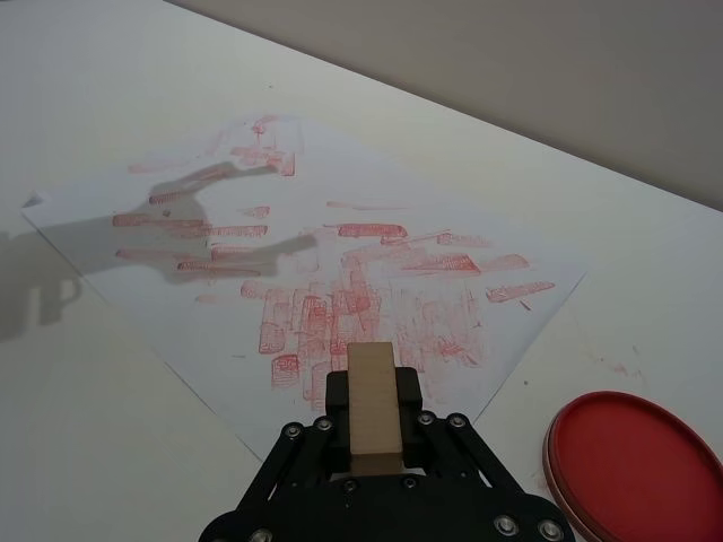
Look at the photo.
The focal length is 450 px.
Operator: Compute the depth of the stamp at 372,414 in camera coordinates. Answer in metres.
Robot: approx. 0.147 m
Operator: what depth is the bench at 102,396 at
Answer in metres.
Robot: approx. 0.187 m
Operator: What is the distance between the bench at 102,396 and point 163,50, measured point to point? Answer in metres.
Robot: approx. 0.422 m
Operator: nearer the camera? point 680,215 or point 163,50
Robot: point 680,215
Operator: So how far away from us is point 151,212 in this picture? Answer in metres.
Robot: approx. 0.279 m
